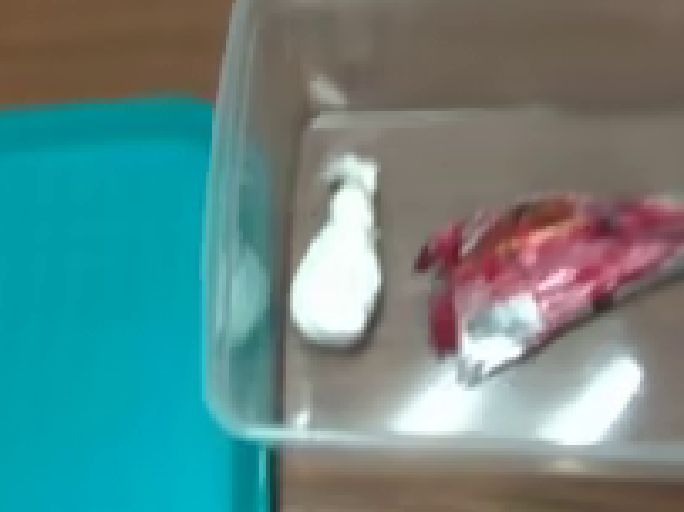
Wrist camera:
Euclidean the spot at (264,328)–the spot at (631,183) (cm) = 16.8
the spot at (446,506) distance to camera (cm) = 43.4
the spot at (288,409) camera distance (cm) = 45.1
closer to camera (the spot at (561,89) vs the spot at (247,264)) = spot at (247,264)
